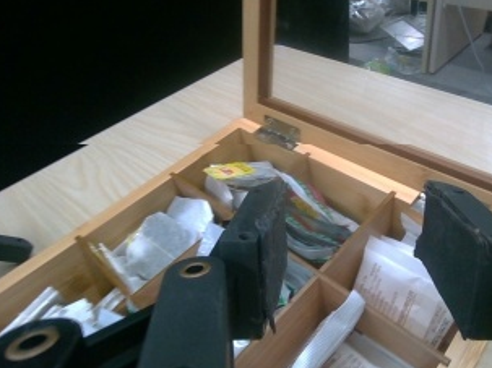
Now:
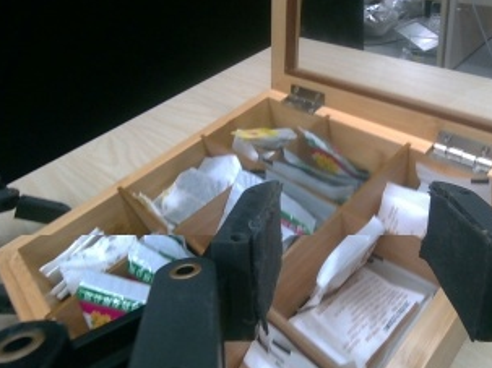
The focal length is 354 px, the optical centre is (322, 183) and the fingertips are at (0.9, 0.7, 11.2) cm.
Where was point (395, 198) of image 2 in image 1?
[377, 254]
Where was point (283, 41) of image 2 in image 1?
[256, 57]
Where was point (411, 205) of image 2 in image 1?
[394, 263]
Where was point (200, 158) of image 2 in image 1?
[170, 197]
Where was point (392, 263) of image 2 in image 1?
[371, 338]
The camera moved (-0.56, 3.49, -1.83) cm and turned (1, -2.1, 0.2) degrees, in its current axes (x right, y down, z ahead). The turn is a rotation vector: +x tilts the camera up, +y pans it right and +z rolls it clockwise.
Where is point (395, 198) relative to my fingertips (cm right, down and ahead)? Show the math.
Match in image 1: (377, 254)
Lens distortion: small
Corrected for the turn = (377, 254) rotated by (-1, 2.1, -0.2) degrees = (391, 261)
Shift in y = 261 − 198 = 63 px
Pixels from centre = 261 − 183 = 78 px
Depth = (focal length × move down − pixels from centre × move ahead) ÷ shift = (354 × 3.49 − 78 × (-1.83)) ÷ 63 = (1235.46 − (-142.74)) ÷ 63 = 1378.2 ÷ 63 = 21.9 cm
Right of the camera = (x − centre x) × depth ÷ focal length = (395 − 322) × 21.9 ÷ 354 = 4.5 cm
Down from the camera = (y − centre y) × depth ÷ focal length = (198 − 183) × 21.9 ÷ 354 = 0.9 cm
Offset = (right, down, depth) − fingertips = (4.5, 0.9, 21.9) − (0.9, 0.7, 11.2) = (3.6, 0.2, 10.7) cm
Between the fingers? no
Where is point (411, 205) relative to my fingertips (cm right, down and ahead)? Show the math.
Match in image 1: (394, 263)
Lens distortion: small
Corrected for the turn = (394, 263) rotated by (-1, 2.1, -0.2) degrees = (408, 270)
Shift in y = 270 − 205 = 65 px
Pixels from centre = 270 − 183 = 87 px
Depth = (focal length × move down − pixels from centre × move ahead) ÷ shift = (354 × 3.49 − 87 × (-1.83)) ÷ 65 = (1235.46 − (-159.21)) ÷ 65 = 1394.67 ÷ 65 = 21.5 cm
Right of the camera = (x − centre x) × depth ÷ focal length = (411 − 322) × 21.5 ÷ 354 = 5.4 cm
Down from the camera = (y − centre y) × depth ÷ focal length = (205 − 183) × 21.5 ÷ 354 = 1.3 cm
Offset = (right, down, depth) − fingertips = (5.4, 1.3, 21.5) − (0.9, 0.7, 11.2) = (4.5, 0.6, 10.3) cm
Between the fingers? no
